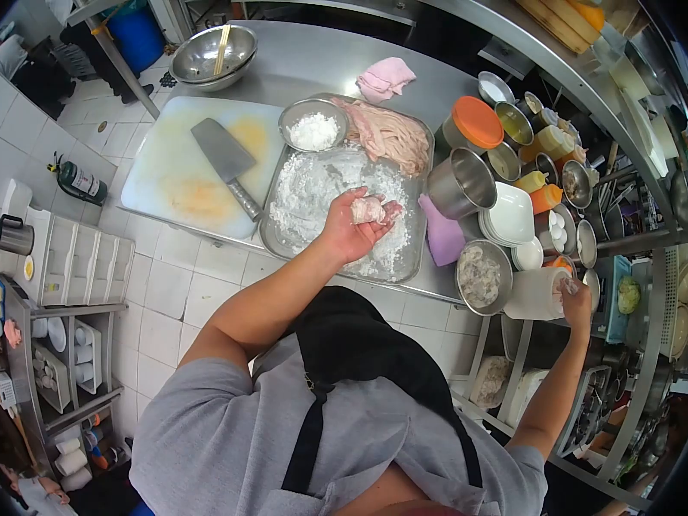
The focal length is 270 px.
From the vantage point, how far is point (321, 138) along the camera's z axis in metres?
0.565

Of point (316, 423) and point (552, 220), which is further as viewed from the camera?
point (552, 220)

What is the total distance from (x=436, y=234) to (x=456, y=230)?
57 millimetres

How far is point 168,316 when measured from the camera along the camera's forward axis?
127.3 centimetres

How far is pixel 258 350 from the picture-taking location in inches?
14.21

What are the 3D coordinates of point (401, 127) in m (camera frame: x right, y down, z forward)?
(0.148, -0.329, 0.599)

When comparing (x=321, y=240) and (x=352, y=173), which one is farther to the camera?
(x=352, y=173)

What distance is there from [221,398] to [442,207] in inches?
21.95

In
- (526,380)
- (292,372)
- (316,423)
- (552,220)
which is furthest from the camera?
(526,380)

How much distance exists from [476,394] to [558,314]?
0.941 m

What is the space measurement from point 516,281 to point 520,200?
0.681ft

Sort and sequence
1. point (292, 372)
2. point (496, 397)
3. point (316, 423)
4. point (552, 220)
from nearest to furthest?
point (316, 423) < point (292, 372) < point (552, 220) < point (496, 397)

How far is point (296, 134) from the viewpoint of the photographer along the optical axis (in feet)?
1.863

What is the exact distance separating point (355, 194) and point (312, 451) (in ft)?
1.174

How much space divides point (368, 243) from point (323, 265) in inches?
3.52

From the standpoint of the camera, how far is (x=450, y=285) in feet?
2.000

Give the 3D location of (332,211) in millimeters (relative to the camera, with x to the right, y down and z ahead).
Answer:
(-18, -72, 407)

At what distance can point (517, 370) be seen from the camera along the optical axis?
36.30 inches

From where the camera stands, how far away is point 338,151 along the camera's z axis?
600mm

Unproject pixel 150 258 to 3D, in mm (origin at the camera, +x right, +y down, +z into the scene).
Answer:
(-1174, 9, 1290)

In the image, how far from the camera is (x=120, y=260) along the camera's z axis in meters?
1.184

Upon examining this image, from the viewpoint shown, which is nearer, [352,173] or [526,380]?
[352,173]

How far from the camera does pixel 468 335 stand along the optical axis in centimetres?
148.9
